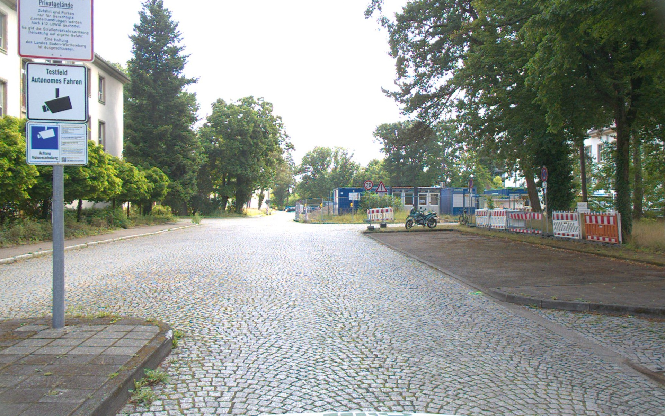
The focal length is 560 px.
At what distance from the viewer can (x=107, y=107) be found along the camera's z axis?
45.2 metres

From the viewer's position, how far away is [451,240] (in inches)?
966

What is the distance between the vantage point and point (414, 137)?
127ft

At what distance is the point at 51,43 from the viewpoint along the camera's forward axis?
19.8 ft

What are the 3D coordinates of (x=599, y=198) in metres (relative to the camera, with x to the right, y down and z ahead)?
(17.86, -0.38, 38.27)

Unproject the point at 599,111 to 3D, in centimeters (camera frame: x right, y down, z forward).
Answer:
(995, -338, 2129)

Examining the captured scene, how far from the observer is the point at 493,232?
28.2 m

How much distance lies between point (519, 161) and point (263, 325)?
28.5 meters

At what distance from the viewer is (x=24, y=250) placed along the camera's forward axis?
20147 mm

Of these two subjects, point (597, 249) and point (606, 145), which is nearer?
point (597, 249)

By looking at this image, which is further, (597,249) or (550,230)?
(550,230)

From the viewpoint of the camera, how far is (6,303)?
8647mm

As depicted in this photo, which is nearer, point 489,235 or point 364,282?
point 364,282

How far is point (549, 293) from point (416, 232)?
23.5 m

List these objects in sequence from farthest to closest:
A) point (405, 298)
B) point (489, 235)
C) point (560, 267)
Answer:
point (489, 235), point (560, 267), point (405, 298)

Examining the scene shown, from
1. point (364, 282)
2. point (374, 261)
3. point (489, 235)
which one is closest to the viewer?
point (364, 282)

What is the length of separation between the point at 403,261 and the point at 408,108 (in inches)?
761

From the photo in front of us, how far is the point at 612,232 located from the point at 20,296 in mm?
17529

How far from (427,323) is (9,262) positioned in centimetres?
1423

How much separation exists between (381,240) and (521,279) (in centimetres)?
1500

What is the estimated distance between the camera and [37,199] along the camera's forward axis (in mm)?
23224

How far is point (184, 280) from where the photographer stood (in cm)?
1118

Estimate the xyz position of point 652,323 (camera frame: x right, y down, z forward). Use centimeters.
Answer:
(436, 158, 775)
